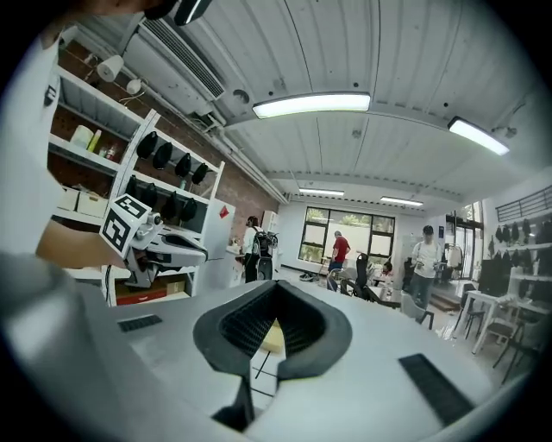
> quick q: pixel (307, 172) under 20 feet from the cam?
yes
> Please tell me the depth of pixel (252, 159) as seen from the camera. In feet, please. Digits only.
10.4
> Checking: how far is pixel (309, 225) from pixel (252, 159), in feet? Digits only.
10.6
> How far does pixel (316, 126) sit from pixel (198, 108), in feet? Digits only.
5.6
